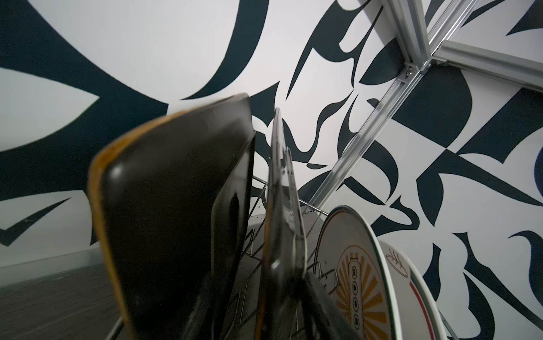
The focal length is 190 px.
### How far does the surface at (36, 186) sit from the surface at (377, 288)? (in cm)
32.3 cm

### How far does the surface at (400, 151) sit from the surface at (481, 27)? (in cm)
25.4 cm

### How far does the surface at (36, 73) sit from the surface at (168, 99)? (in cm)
9.0 cm

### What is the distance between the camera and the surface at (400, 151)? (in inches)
18.3 in

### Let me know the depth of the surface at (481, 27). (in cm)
37.7 cm

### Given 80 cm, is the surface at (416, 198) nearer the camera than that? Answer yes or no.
Yes

